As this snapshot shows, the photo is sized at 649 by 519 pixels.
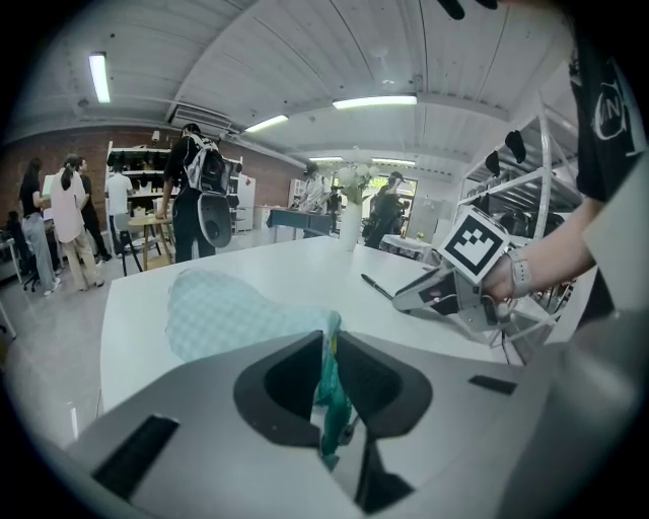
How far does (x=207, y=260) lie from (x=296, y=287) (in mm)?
250

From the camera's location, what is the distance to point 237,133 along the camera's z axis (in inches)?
116.63

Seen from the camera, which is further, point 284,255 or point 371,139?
point 371,139

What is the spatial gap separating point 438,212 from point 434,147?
7.025 feet

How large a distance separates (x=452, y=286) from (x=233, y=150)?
196.11 inches

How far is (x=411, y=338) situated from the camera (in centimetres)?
18.8

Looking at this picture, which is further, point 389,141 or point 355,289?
point 389,141

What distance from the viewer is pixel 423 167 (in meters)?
4.201

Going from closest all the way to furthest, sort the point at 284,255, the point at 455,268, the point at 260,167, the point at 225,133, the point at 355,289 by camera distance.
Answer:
1. the point at 455,268
2. the point at 355,289
3. the point at 284,255
4. the point at 225,133
5. the point at 260,167

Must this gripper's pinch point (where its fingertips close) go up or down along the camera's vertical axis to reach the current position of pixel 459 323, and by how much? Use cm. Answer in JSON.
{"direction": "down", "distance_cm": 7.0}

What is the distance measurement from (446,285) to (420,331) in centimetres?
8.2

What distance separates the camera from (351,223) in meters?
0.542

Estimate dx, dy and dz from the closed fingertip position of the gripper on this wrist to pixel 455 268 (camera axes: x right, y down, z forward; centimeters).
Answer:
(15.6, -4.1, 5.3)

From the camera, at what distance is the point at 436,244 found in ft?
14.194

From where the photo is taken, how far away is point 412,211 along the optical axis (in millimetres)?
4781

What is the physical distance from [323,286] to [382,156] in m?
5.227

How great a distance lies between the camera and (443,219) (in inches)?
164.08

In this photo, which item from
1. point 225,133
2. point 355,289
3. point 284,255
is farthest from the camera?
point 225,133

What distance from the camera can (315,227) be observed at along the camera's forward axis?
2.199m

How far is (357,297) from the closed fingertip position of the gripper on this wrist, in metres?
0.177

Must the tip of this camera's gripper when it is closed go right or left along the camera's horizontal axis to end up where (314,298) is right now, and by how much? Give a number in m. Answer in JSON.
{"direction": "left", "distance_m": 0.030}

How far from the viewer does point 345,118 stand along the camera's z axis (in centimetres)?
252.4

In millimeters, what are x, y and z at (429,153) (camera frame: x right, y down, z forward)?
(2525, -2614, 2952)

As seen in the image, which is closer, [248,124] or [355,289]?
[355,289]

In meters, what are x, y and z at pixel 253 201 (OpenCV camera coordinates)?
(-2.138, -1.639, 3.979)

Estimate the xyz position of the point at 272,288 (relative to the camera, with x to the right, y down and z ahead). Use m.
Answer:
(-0.101, 0.055, 0.266)

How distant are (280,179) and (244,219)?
6.550 feet
